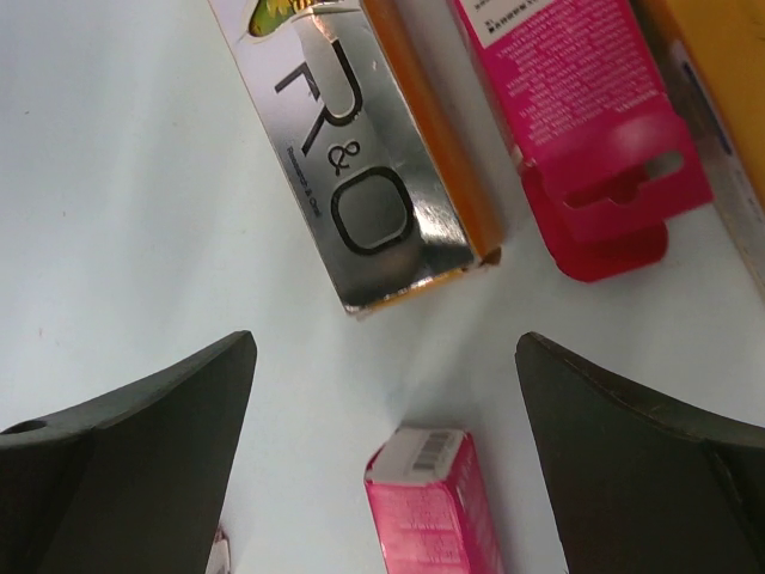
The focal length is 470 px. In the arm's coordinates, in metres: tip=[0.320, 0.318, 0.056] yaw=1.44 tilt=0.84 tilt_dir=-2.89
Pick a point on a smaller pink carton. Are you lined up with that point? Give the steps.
Smaller pink carton: at (423, 481)
Where the gripper would land if lowered straight down: (421, 321)
Gap right in the image ≈ 0.012 m
Gap up in the image ≈ -0.048 m
Image right, in the arm's axes = (cos(yaw), sin(yaw)) = (cos(1.44), sin(1.44)) = (0.130, 0.991)
Image up, in the arm's axes = (-sin(yaw), cos(yaw)) = (-0.991, 0.130)
Move = gap right * image right + gap up * image up = 0.012 * (0.130, 0.991) + (-0.048) * (-0.991, 0.130) = (0.049, 0.006) m
New position = tip + move = (0.320, 0.318) + (0.049, 0.006) = (0.369, 0.324) m
Length of the move = sqrt(0.049^2 + 0.006^2) = 0.049 m
Lined up (within 0.02 m)? 0.049 >= 0.02, so no
